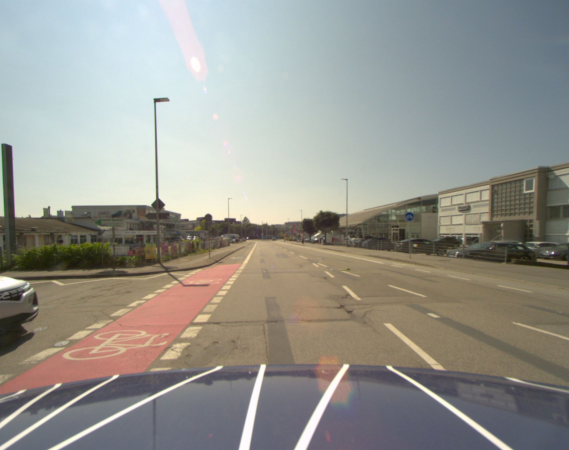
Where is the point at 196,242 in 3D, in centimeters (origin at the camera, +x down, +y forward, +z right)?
(163, 2222, -831)

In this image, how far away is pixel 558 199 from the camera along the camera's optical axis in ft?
90.4

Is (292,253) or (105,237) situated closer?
(292,253)

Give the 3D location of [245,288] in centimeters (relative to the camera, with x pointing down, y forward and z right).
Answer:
(205, 766, -129)

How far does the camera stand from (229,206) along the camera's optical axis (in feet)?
154

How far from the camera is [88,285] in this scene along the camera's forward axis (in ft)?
27.0

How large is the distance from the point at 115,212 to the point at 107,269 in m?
49.9

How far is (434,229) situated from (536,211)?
24.1 meters

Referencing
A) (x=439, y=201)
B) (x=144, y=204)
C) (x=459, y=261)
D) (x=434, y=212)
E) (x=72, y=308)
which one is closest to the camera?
(x=72, y=308)

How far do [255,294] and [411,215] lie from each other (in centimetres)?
1333

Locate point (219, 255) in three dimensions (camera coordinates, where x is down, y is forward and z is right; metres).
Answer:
(2.70, 20.65, -5.75)

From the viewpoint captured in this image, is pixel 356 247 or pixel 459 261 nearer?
pixel 459 261

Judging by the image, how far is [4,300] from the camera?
3.28 m

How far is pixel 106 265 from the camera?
11079mm

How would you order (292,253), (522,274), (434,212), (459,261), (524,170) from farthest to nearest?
(434,212) → (524,170) → (292,253) → (459,261) → (522,274)

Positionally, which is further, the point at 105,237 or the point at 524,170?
the point at 105,237

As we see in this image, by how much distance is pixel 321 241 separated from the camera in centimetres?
5116

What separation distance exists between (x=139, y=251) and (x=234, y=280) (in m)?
6.12

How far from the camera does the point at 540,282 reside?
9.55 metres

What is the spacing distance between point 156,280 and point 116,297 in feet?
8.67

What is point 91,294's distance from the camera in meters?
7.12

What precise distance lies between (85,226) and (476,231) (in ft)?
221

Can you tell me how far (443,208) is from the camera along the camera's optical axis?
43.0 m
